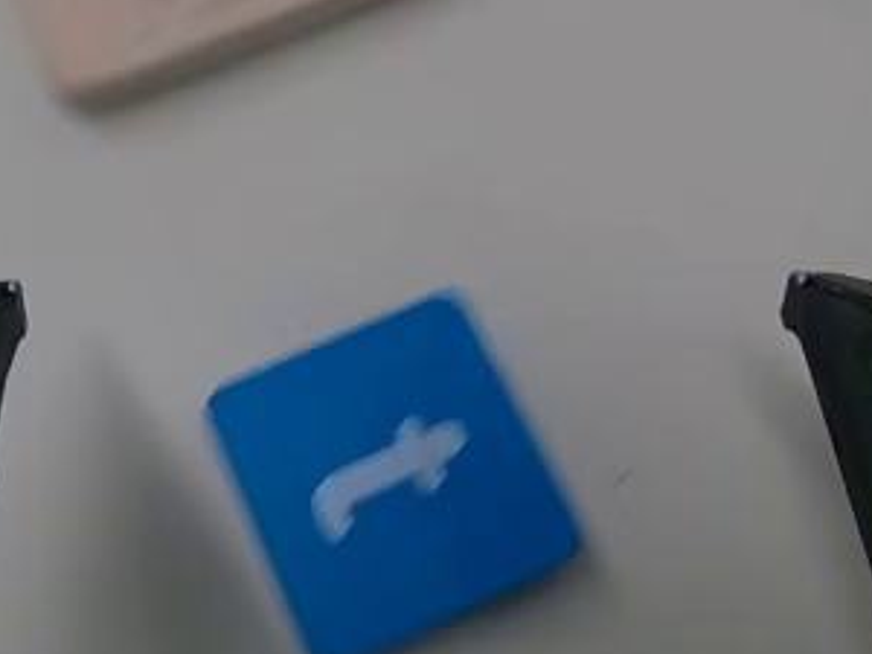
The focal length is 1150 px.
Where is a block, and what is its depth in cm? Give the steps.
Position in the image: (390, 472)
Edge pixels: (335, 341), (455, 618)
Apparent size = sqrt((455 - 335)^2 + (618 - 341)^2) = 302 px
Physical size: about 2.8 cm
Distance = focal length * physical size / apparent size = 1150 * 2.8 / 302 = 10.7 cm
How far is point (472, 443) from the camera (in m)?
0.107
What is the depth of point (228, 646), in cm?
10.5
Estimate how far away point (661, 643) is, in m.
0.104
